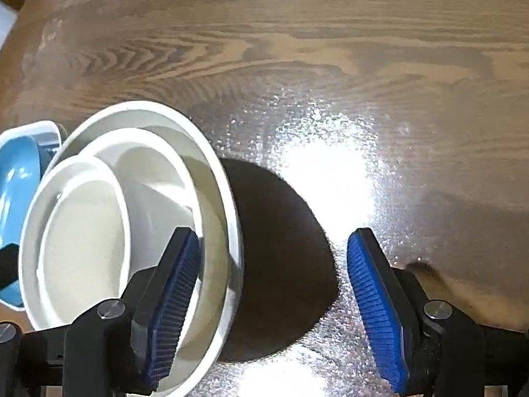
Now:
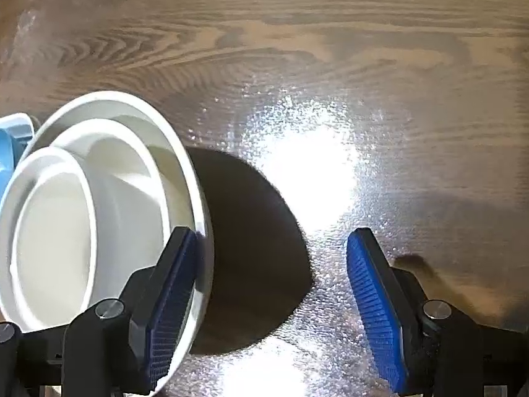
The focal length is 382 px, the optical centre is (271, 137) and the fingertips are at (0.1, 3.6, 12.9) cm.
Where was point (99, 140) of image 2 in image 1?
[130, 149]
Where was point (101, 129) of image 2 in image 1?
[133, 138]
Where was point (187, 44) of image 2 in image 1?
[214, 56]
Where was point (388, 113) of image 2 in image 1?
[414, 127]
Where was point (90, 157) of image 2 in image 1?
[121, 166]
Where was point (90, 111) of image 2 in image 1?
[121, 121]
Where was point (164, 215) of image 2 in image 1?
[198, 225]
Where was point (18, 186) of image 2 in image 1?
[46, 192]
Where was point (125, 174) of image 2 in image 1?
[157, 183]
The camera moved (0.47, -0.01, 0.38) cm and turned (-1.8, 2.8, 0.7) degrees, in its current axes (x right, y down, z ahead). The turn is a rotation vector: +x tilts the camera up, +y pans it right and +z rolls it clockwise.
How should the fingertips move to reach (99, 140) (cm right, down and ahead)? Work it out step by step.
In image 1: (130, 149)
Lens distortion: too large to triangulate
Depth by eye ≈ 15.6 cm
Right of the camera ≈ -7.6 cm
Down from the camera ≈ 0.2 cm
From the fingertips = (right, down, depth) - fingertips = (-7.6, 0.2, 15.6) - (0.1, 3.6, 12.9) = (-7.7, -3.4, 2.7) cm
Between the fingers? no
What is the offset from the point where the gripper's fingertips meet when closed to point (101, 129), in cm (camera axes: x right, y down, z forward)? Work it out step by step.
In image 1: (133, 138)
Lens distortion: too large to triangulate
Depth by eye ≈ 15.2 cm
Right of the camera ≈ -7.3 cm
Down from the camera ≈ -0.3 cm
From the fingertips = (right, down, depth) - fingertips = (-7.3, -0.3, 15.2) - (0.1, 3.6, 12.9) = (-7.4, -3.9, 2.3) cm
Between the fingers? no
